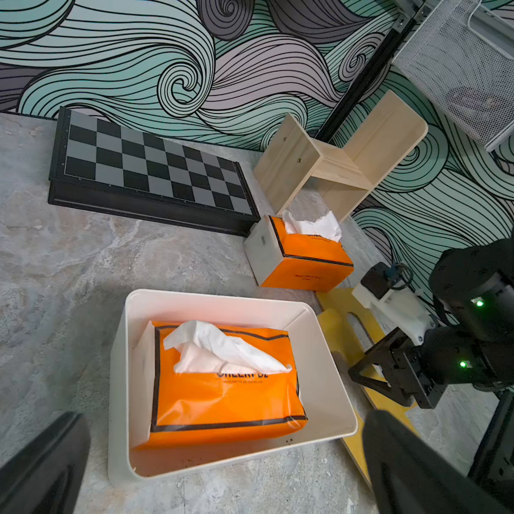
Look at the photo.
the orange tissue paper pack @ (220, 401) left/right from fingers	0.4 centimeters left
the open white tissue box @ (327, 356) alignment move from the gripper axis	11.4 centimeters right and 14.7 centimeters down
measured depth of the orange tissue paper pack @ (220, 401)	25.1 centimeters
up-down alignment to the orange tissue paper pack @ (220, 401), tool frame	12.6 centimeters down
